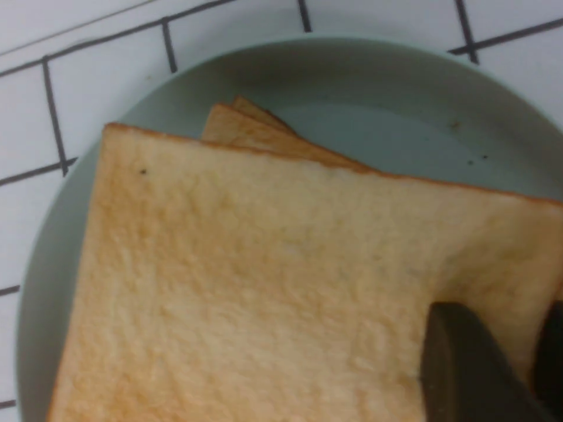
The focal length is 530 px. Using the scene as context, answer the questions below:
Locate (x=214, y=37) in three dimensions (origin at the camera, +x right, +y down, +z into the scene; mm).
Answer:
(-23, -60, 184)

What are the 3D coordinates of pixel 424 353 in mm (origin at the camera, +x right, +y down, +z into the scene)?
(31, 31, 114)

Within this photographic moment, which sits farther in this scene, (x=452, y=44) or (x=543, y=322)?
(x=452, y=44)

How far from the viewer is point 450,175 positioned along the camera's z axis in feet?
0.538

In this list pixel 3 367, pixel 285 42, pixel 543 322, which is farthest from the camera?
pixel 3 367

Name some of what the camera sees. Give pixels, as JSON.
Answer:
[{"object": "top toast slice", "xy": [294, 282]}]

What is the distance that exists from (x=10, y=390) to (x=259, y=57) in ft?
0.468

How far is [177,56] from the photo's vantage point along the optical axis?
0.612ft

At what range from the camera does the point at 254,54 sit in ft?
0.505

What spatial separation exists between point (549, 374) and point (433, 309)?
0.025 m

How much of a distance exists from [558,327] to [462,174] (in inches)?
2.72

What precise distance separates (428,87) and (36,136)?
0.449ft

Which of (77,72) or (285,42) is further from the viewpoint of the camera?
(77,72)

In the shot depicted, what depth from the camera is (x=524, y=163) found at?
0.155 metres

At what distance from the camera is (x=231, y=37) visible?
183 mm

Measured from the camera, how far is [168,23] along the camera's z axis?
0.619ft

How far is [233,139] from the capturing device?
14.4cm

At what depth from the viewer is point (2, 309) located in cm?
18.9
